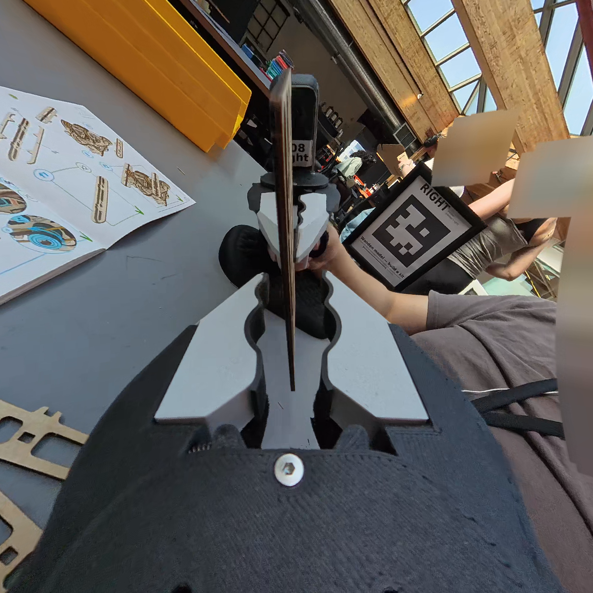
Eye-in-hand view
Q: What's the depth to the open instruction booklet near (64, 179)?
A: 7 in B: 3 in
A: A: 7 in
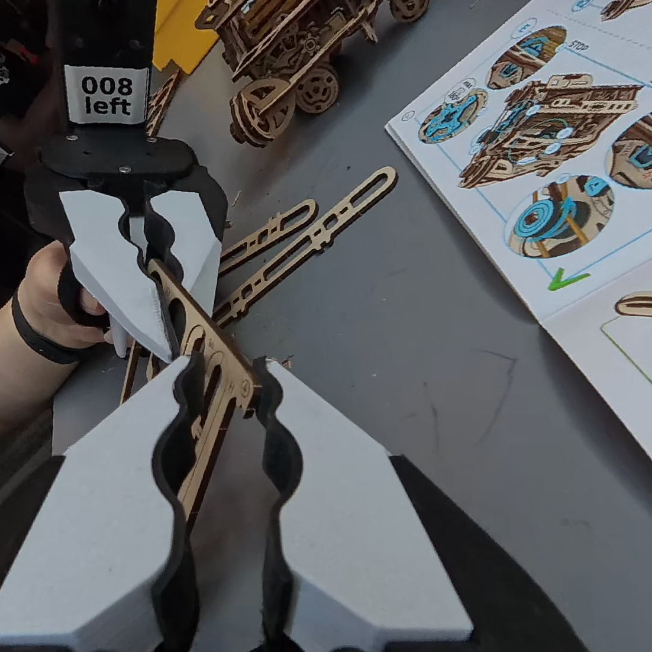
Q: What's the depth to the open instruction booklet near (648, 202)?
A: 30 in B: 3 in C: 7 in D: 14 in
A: C: 7 in
